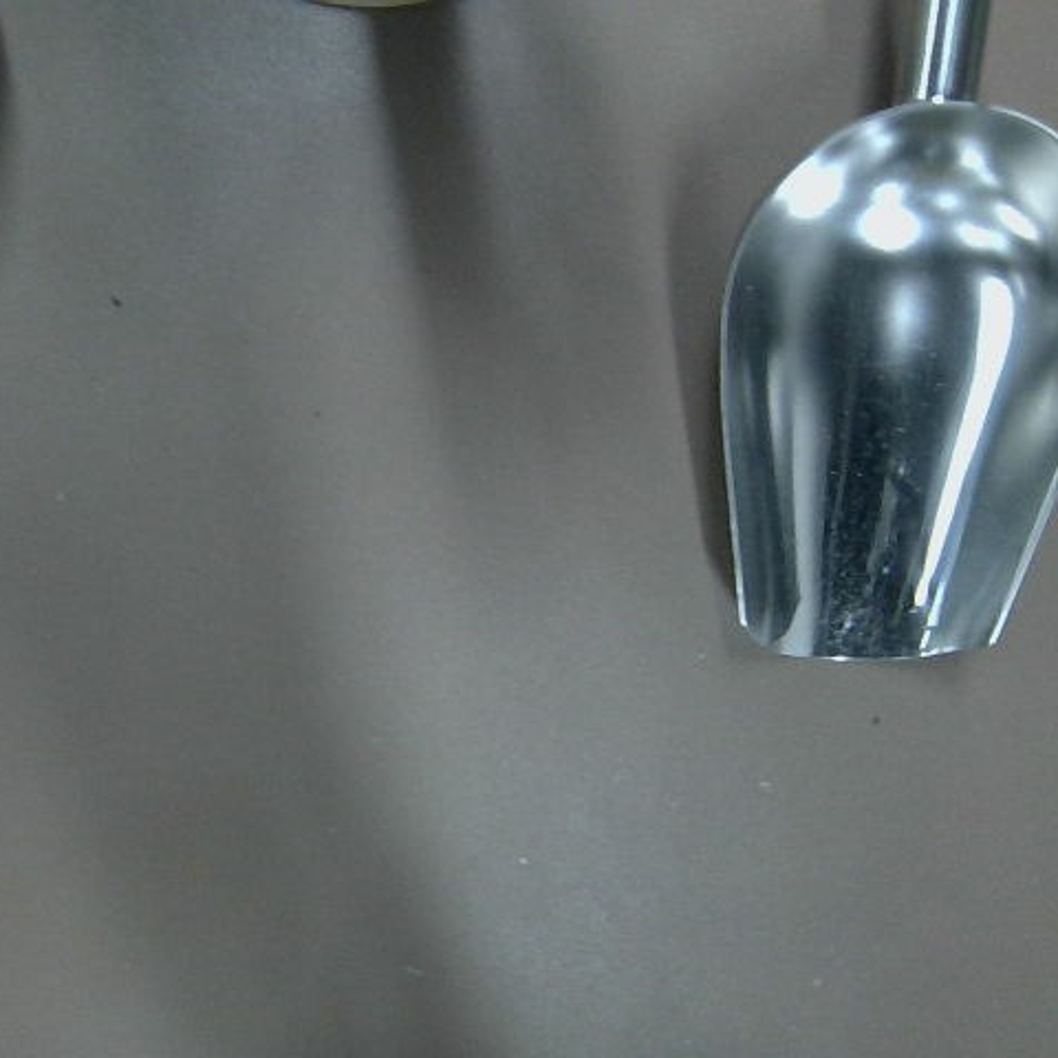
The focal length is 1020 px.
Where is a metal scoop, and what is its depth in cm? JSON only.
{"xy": [922, 397], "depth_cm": 27.7}
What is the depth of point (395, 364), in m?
0.296
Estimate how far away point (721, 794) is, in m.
0.312
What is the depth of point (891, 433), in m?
0.281
